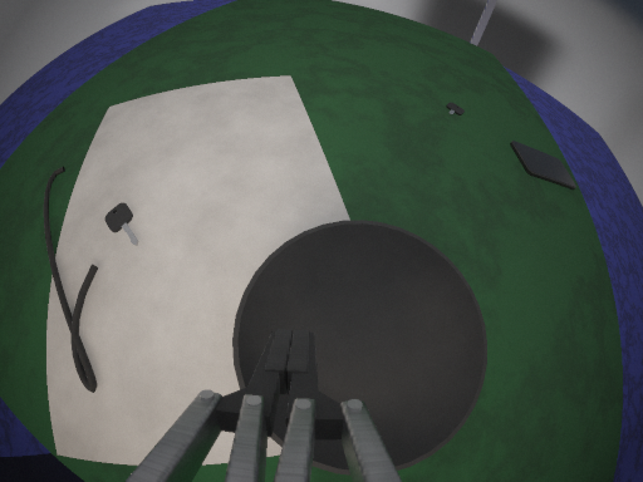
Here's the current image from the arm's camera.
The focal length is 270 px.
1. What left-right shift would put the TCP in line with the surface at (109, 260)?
Left: 15.4 cm.
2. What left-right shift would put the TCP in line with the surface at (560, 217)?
Right: 35.1 cm.
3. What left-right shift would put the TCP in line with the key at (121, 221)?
Left: 15.4 cm.
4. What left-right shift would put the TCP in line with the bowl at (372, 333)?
Right: 4.8 cm.
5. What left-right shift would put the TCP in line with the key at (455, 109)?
Right: 22.5 cm.
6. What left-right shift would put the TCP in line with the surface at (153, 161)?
Left: 15.1 cm.
